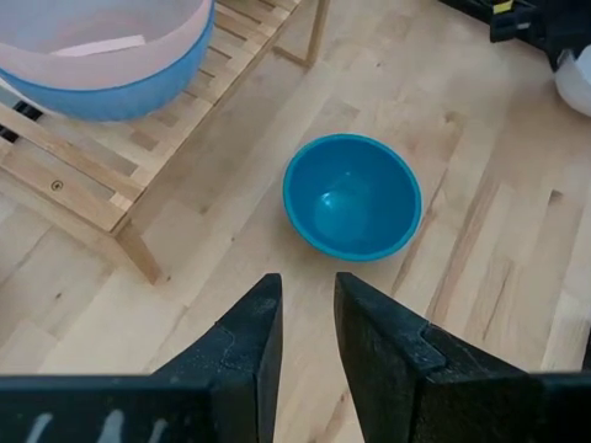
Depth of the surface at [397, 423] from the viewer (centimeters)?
6.7

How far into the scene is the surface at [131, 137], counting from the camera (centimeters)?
31.3

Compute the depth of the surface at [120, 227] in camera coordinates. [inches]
11.5

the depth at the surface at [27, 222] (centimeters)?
44.0

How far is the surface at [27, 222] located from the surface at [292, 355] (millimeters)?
336

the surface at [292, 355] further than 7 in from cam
Yes

